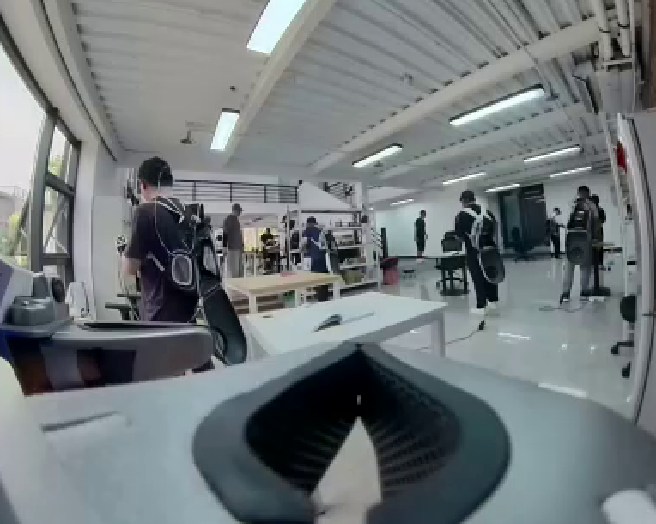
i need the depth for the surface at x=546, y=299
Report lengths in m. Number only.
3.05
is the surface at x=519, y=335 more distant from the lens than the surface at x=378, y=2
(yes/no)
Yes
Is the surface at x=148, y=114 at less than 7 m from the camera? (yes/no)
Yes
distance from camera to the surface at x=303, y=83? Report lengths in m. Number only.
2.51
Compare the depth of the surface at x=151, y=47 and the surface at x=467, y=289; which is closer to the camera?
surface at x=151, y=47
